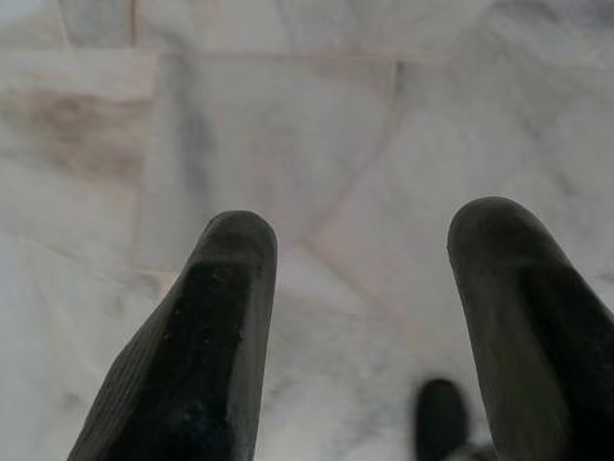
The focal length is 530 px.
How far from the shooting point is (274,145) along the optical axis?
2.333 ft

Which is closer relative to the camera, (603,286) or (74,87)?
(603,286)

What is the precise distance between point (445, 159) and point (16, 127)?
0.65 metres

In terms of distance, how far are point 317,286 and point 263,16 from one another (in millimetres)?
390

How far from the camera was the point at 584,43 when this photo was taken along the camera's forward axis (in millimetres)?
665

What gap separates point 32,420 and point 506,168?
70.8cm

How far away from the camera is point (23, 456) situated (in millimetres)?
723

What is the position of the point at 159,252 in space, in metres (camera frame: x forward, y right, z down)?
(0.722, -0.199, 0.030)

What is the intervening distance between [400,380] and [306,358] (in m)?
0.12

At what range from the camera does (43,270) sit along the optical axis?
2.482 ft

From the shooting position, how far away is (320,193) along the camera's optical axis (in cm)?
69.2

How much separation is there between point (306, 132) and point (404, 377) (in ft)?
1.12

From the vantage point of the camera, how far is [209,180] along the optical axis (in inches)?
28.37

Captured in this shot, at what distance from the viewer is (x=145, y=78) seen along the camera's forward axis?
76.7 centimetres

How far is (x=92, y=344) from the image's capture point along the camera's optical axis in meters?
0.72

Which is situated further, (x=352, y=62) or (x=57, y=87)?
(x=57, y=87)

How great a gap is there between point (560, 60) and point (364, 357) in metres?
0.46

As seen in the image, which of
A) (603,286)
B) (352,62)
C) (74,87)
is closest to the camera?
(603,286)

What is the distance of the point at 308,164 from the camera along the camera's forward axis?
0.70 meters

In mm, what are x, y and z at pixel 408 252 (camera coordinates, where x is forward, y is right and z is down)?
(665, 129, 28)

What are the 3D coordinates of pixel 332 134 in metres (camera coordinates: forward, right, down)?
(0.699, 0.034, -0.128)

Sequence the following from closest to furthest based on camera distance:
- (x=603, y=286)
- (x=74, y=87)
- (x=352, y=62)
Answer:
(x=603, y=286) < (x=352, y=62) < (x=74, y=87)

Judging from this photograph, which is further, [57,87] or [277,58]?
[57,87]
